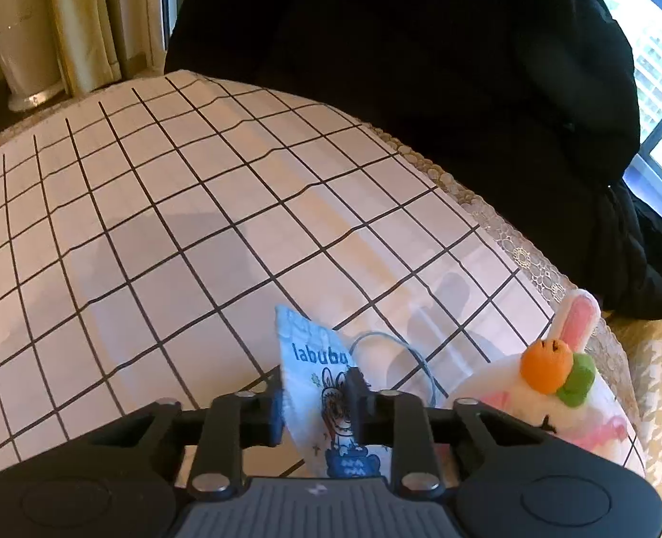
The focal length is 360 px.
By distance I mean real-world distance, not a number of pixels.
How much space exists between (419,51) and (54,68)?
4.761 ft

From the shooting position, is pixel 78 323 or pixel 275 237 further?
pixel 275 237

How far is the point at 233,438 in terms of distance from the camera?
0.068 meters

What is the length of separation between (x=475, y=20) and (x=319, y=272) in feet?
1.070

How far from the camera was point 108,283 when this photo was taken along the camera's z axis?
191 millimetres

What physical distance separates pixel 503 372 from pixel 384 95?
308 millimetres

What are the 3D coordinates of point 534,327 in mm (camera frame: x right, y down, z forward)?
(152, 41, 233)

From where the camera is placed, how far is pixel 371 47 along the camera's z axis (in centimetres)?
33.1

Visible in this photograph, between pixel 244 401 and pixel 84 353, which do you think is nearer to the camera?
pixel 244 401

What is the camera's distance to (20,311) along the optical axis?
167 millimetres

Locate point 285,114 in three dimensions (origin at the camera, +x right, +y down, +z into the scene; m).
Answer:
(-0.041, -0.142, 0.308)

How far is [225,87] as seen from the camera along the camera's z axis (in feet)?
1.051

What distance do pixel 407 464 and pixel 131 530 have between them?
52 mm

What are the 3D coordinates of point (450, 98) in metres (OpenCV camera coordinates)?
(0.135, -0.192, 0.355)

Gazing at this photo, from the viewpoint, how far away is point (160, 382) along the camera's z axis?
0.168 metres

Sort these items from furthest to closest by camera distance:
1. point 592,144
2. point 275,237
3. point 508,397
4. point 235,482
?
point 592,144, point 275,237, point 508,397, point 235,482

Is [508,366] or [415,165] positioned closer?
[508,366]

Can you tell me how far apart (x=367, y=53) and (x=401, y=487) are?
1.283 ft

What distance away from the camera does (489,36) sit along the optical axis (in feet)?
1.001

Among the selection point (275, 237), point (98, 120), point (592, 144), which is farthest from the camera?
point (592, 144)

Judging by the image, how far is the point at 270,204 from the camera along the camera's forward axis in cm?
24.6

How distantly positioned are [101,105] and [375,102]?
283mm

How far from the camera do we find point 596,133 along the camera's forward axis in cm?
35.4
